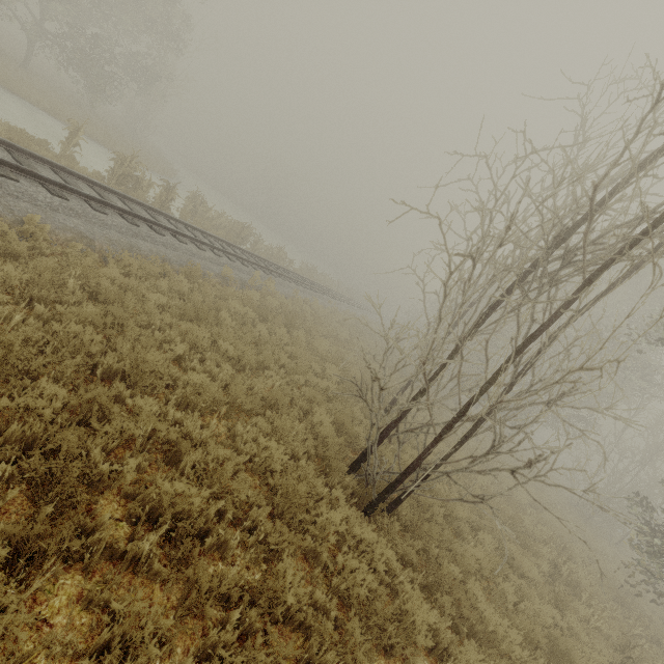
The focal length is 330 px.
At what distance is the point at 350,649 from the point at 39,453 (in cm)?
385

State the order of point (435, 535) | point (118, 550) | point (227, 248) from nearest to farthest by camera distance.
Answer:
point (118, 550) → point (435, 535) → point (227, 248)

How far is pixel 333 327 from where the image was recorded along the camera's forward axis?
19.5 meters

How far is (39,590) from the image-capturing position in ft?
8.27

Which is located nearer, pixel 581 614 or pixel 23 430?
pixel 23 430

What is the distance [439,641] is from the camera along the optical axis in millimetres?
4652

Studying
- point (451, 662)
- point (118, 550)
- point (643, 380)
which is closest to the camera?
point (118, 550)

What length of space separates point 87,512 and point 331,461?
3.83 m

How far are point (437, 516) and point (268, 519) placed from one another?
426cm

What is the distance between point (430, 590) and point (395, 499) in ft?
4.80

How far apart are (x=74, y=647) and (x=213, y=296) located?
8.82 m

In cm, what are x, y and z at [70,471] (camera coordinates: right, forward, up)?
(-241, 306, -129)

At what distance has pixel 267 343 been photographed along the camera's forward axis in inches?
392

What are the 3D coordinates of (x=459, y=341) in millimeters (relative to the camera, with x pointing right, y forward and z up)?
(2218, 5793, -172)

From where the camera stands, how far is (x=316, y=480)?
216 inches

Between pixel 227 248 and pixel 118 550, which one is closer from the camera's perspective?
pixel 118 550

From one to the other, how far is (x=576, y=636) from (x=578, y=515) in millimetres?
16503

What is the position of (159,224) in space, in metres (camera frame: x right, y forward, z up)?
(-5.66, 10.88, 3.52)

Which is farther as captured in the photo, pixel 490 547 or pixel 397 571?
pixel 490 547

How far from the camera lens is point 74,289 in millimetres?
5957

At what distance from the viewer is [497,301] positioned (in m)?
5.84

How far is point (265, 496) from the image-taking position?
16.4ft

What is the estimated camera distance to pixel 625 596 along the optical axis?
39.9ft
